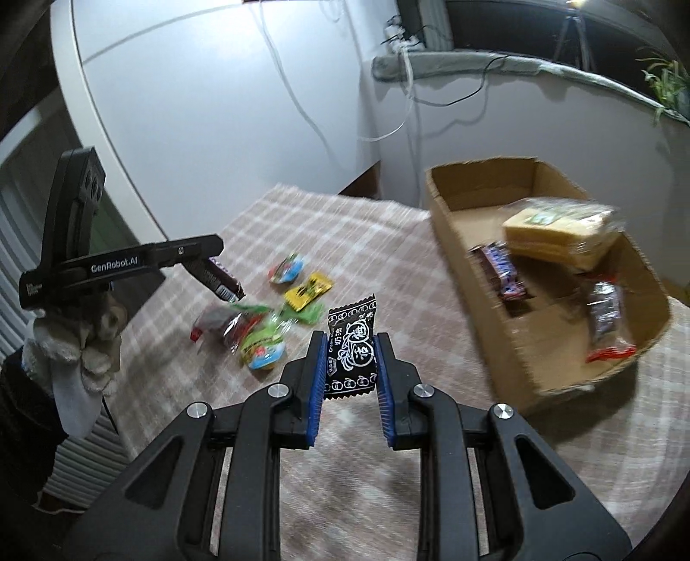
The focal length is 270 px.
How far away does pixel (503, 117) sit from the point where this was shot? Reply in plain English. Approximately 46.2 cm.
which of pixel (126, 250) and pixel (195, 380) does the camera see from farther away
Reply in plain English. I'd go with pixel (195, 380).
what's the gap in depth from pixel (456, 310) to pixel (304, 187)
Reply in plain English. 35.9 cm.
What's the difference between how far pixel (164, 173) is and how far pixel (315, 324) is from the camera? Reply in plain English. By about 7.8 cm.
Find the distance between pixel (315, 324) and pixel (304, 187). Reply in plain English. It comes to 41.7 cm.
